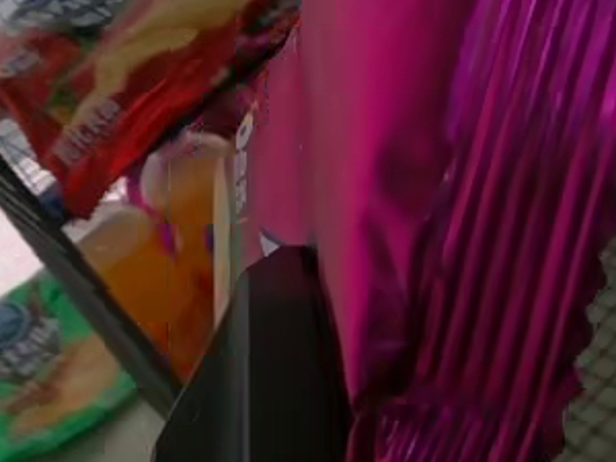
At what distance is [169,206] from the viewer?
0.44 meters

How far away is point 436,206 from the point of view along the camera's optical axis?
0.06m

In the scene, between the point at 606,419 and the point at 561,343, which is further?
the point at 606,419

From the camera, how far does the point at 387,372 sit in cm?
6.4

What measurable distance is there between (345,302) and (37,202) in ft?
0.77

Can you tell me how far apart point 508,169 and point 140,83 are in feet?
0.79

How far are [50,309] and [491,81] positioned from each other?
59.2 cm

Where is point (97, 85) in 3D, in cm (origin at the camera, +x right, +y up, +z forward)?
(-7.9, 5.4, 29.4)

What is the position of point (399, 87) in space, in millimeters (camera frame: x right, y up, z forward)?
(7, 12, 66)

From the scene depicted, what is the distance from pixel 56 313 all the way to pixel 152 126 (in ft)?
1.19

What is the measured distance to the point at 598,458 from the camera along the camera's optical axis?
1.153 ft

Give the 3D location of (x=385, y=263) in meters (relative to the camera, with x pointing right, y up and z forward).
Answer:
(0.006, -0.003, 0.064)

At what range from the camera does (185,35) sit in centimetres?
29.1

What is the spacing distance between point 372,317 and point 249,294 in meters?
0.02

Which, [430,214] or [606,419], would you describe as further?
[606,419]

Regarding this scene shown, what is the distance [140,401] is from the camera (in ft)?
1.65

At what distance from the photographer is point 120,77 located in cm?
28.8

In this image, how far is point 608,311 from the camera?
0.41m

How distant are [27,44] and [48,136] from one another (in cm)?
5.9

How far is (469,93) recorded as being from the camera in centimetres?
6.3
